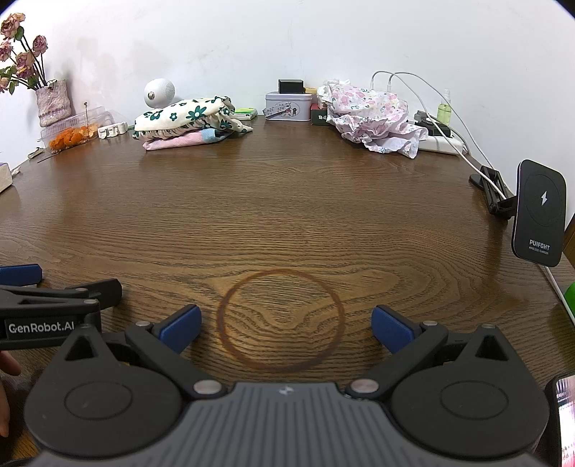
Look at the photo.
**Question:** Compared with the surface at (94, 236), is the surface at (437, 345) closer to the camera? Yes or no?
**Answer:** yes

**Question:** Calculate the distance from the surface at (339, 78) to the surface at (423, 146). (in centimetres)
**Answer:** 29.1 cm

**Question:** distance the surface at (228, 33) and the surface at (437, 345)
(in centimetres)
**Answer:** 74.7 cm

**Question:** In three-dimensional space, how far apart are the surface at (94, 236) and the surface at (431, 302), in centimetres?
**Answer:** 31.3 cm

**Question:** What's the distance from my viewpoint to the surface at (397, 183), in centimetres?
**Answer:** 31.5 cm

